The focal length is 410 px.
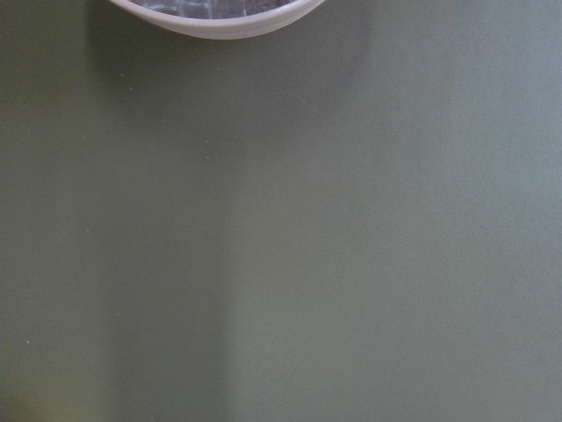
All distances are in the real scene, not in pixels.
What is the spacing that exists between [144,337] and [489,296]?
0.853 feet

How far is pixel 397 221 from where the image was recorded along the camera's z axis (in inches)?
11.81

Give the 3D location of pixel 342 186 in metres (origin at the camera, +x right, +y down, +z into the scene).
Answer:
(0.044, -0.017, 0.299)

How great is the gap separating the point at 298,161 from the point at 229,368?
0.164m

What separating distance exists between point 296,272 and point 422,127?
14.1 centimetres

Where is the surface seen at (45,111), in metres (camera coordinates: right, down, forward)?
(-0.173, -0.072, 0.296)

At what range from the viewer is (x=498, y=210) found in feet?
0.983

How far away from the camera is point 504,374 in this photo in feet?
1.004

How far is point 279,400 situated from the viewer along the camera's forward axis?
307 mm

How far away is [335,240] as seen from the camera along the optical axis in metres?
0.301

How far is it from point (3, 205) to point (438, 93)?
0.330 m

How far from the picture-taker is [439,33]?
0.293 meters

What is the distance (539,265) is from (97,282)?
330 mm

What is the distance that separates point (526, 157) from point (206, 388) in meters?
0.293

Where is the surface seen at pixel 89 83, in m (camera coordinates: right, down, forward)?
(-0.140, -0.092, 0.294)

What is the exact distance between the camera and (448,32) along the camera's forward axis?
293mm

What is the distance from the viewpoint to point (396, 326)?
0.304 metres

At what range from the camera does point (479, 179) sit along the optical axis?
0.979 ft
